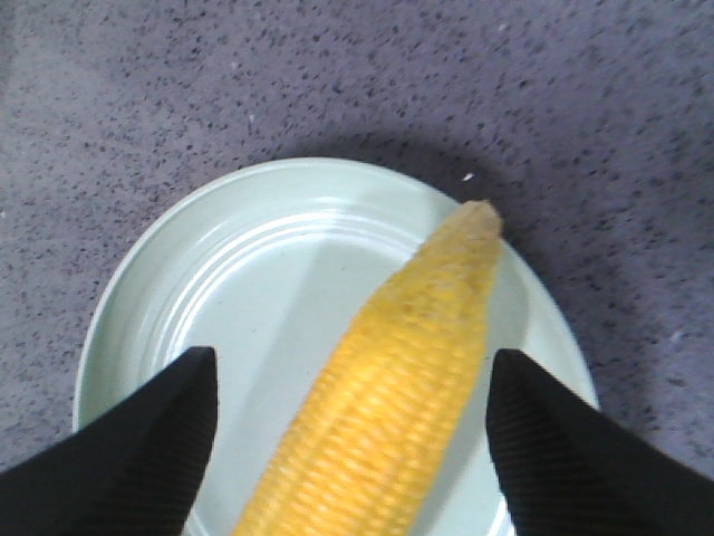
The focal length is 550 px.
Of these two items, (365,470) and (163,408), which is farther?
(365,470)

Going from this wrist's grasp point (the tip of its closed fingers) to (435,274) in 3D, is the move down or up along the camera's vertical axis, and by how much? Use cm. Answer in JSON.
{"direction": "up", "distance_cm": 2.4}

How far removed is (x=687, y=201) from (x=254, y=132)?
159 millimetres

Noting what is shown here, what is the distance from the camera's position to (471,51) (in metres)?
0.20

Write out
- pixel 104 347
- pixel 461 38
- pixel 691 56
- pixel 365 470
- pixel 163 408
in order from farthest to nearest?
pixel 104 347, pixel 461 38, pixel 691 56, pixel 365 470, pixel 163 408

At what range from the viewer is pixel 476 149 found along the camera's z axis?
19.5 cm

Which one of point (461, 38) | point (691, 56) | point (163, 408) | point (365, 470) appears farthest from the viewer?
point (461, 38)

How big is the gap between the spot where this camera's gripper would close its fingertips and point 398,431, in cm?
3.6

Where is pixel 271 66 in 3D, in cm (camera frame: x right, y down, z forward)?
(-3.5, -7.6, 22.8)

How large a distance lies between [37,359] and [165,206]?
10.2cm

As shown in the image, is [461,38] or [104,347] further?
[104,347]

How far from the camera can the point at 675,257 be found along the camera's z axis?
171 millimetres

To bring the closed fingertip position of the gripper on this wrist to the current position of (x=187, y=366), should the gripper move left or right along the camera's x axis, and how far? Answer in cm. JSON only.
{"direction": "left", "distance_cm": 3.1}

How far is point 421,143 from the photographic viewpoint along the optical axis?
20.2 cm

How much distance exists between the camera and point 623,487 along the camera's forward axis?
69 millimetres

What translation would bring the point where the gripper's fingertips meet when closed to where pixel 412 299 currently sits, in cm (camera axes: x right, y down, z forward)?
(1.5, -1.7, 3.3)

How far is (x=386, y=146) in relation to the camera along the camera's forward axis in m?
0.21

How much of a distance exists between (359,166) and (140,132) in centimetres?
12.3

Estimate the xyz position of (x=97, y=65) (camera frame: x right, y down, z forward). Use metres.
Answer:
(-0.123, -0.089, 0.265)

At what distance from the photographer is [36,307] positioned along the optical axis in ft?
0.89

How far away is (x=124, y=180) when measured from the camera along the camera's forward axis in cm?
25.5

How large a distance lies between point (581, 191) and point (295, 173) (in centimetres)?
9.6

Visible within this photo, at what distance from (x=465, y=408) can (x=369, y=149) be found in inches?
3.92

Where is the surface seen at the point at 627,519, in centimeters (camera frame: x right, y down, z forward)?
(3.1, 3.1, 6.5)

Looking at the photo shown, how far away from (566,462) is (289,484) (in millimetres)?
100

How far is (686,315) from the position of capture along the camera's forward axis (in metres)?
0.17

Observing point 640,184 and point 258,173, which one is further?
point 258,173
